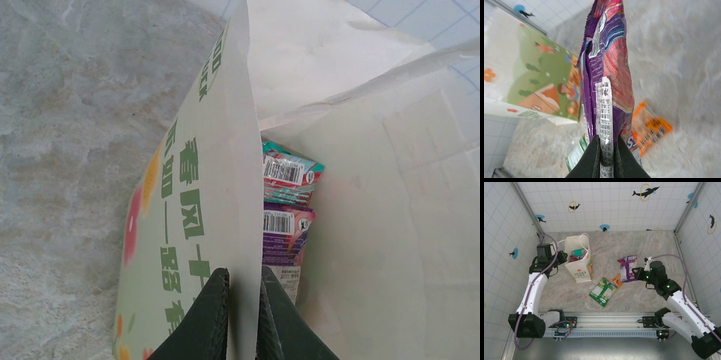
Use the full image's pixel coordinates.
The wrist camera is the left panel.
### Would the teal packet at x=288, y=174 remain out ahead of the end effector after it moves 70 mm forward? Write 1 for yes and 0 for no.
1

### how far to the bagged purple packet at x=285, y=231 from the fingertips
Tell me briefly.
Around 139 mm, I'd say.

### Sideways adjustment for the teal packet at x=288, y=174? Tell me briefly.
From here, 40 mm to the right.

